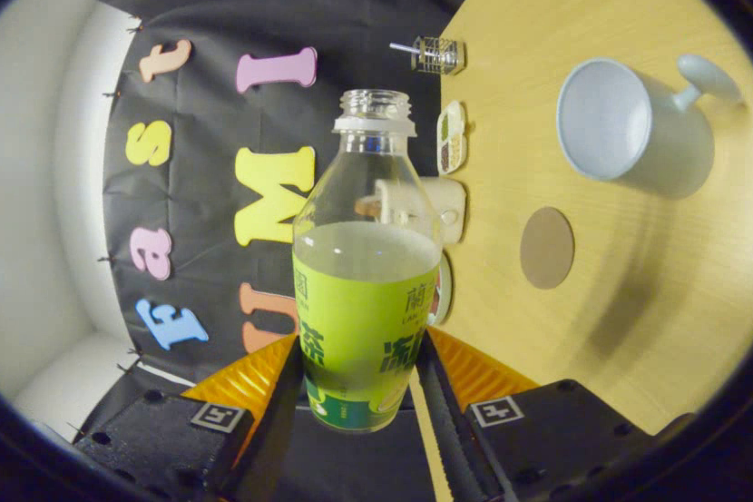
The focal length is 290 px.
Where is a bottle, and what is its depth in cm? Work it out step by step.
Pixel: (366, 224)
Edges: (293, 260), (439, 260)
Size in pixels = 439 - 293 = 146 px
True size ≈ 5.4 cm
Depth = focal length · true size / size in pixels = 290 · 5.4 / 146 = 10.7 cm
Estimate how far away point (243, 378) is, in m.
0.091
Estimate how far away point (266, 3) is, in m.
0.756
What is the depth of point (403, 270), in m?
0.099
